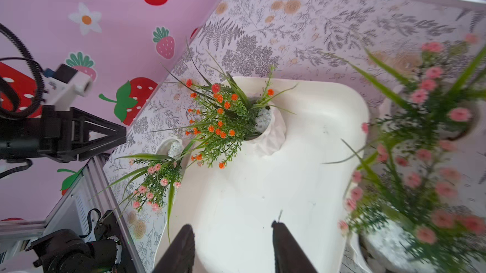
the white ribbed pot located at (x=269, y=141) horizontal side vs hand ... right
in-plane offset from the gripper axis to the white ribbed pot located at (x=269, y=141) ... right by 0.059m, down by 0.064m
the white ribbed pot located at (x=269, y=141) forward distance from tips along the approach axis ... 0.203m
